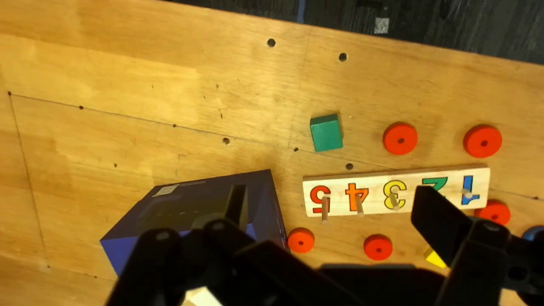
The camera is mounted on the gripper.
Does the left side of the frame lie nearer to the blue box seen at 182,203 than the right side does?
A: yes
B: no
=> A
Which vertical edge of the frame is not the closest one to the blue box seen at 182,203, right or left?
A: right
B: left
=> A
